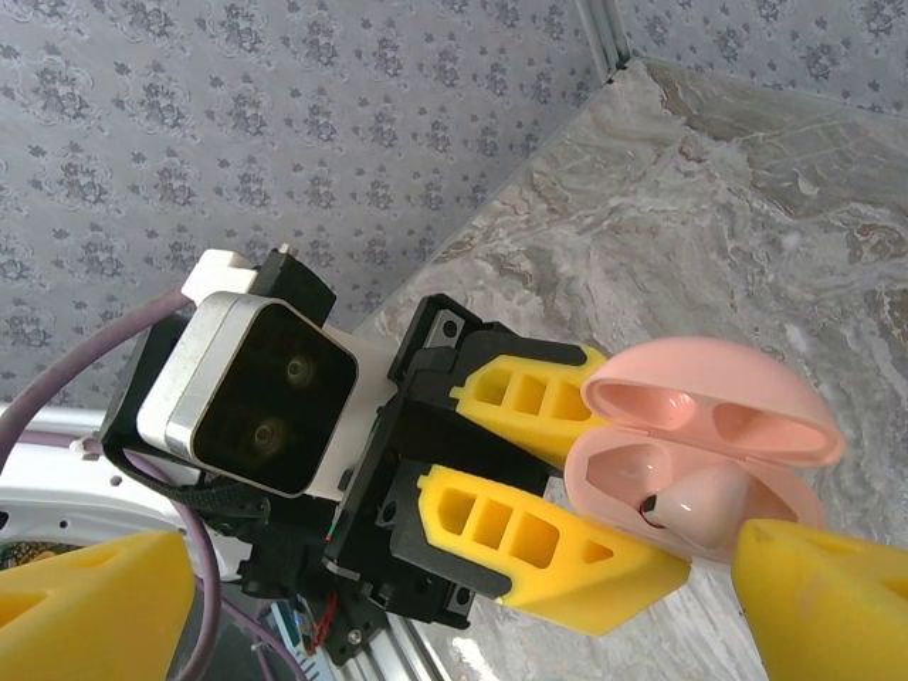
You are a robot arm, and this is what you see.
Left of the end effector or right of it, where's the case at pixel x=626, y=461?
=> From what I can see, right.
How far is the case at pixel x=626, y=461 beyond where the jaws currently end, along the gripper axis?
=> Still 0.9 in.
